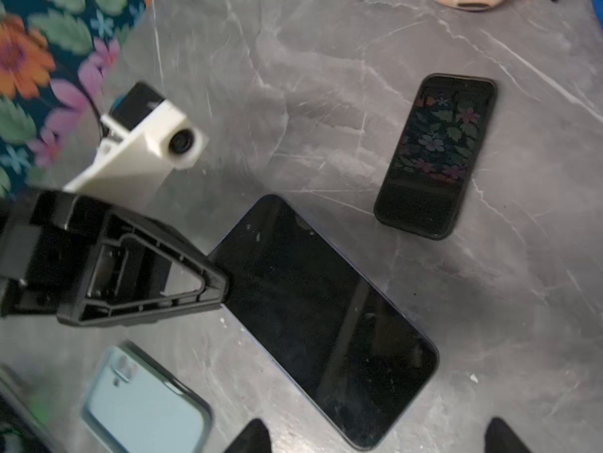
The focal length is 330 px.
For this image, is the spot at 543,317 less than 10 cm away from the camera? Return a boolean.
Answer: false
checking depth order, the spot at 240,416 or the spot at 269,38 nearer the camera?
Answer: the spot at 240,416
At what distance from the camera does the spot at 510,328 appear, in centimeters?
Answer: around 21.9 cm
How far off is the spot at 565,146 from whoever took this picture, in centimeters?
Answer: around 24.1 cm
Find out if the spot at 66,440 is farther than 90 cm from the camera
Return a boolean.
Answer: false
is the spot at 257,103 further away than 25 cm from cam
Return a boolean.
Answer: true
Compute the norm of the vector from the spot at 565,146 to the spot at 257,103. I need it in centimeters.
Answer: around 33.8 cm
